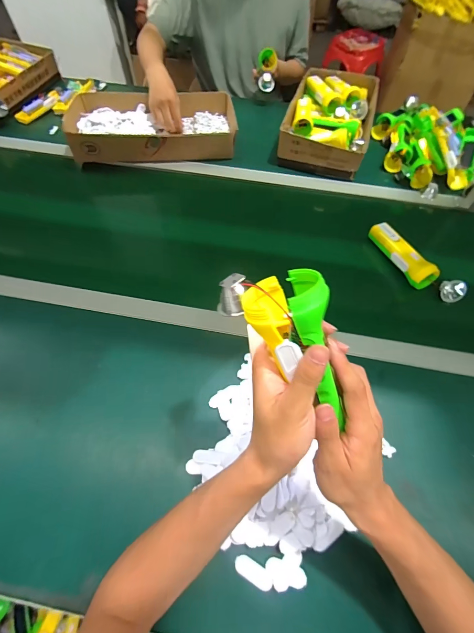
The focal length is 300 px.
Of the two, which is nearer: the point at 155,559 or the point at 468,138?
the point at 155,559

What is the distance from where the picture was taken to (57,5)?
6.053 ft

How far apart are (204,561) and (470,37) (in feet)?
8.346

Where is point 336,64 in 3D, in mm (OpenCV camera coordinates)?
(668, -1690, 2007)

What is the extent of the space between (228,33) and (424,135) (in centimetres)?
73.7

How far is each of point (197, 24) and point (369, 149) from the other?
69.3 centimetres

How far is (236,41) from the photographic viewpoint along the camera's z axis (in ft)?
3.356

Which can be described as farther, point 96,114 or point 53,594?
point 96,114

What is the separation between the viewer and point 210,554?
29.6cm

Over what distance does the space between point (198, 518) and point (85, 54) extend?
2.816 m

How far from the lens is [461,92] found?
1746 millimetres

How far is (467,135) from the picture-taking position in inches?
30.21

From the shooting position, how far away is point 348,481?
25.7 centimetres

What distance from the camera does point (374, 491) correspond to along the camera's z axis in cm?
27.1

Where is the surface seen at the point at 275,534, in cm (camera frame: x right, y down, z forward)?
(5.0, 28.3, 38.8)

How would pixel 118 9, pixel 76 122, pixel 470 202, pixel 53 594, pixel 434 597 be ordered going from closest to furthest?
pixel 434 597, pixel 53 594, pixel 470 202, pixel 76 122, pixel 118 9

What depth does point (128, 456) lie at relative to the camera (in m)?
0.441

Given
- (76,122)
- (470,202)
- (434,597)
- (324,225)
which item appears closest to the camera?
(434,597)

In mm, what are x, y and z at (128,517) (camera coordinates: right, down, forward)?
(-147, 273, 406)

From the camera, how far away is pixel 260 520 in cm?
39.3

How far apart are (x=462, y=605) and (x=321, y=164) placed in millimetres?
801

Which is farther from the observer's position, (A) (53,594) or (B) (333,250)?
(B) (333,250)

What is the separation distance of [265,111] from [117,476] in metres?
1.145
